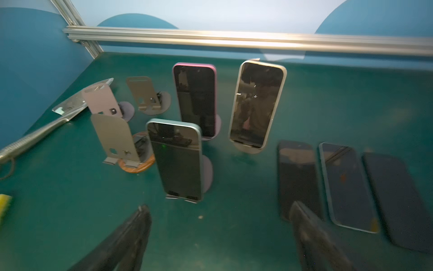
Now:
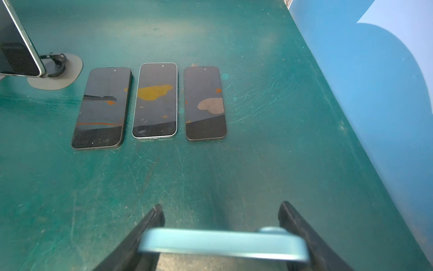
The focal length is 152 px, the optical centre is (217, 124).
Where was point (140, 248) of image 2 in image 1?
on the gripper
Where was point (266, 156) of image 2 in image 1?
out of view
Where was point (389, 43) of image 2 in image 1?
out of view
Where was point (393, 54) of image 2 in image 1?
out of view
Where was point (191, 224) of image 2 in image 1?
out of view
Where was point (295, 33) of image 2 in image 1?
out of view
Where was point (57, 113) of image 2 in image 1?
[259, 175]
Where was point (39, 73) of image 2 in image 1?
[261, 145]
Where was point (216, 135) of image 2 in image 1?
out of view
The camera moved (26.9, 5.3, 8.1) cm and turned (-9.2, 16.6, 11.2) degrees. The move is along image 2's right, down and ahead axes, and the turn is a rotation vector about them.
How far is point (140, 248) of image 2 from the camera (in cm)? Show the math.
Match in image 1: it moves with the camera, so can't triangulate
Depth by eye ≈ 5.8 cm
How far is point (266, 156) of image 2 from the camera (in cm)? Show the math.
Match in image 1: out of view, so can't triangulate
Depth by eye ≈ 25.6 cm
